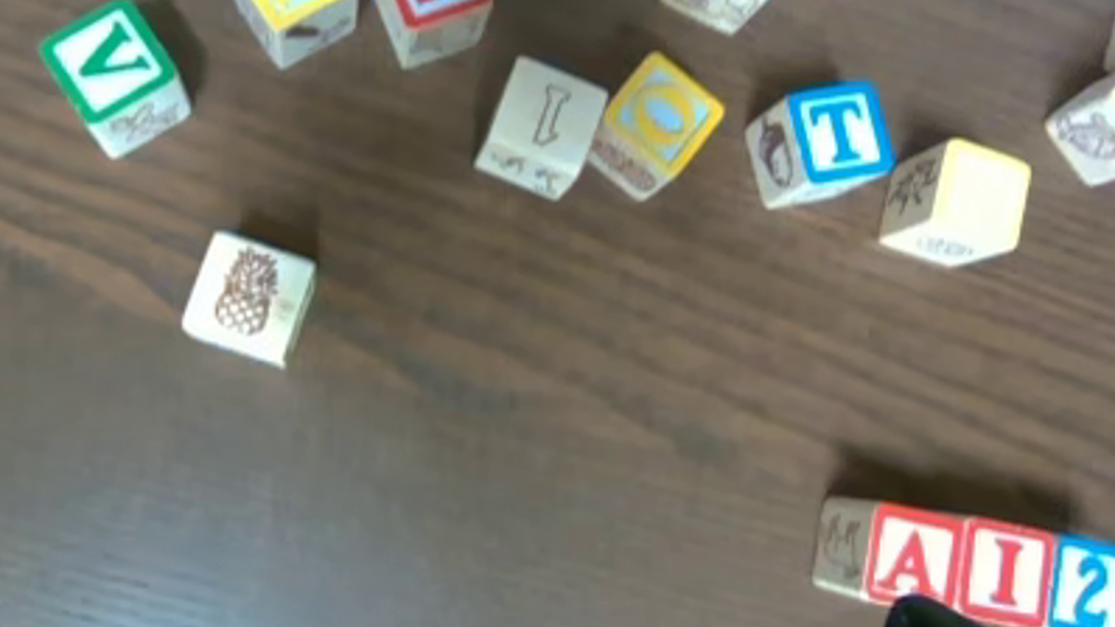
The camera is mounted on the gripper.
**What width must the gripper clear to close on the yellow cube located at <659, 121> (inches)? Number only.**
1.5

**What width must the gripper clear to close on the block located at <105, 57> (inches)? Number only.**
1.2

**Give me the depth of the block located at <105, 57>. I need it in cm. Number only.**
26.1

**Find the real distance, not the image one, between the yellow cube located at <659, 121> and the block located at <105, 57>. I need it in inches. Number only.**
6.5

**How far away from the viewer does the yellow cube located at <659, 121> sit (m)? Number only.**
0.278

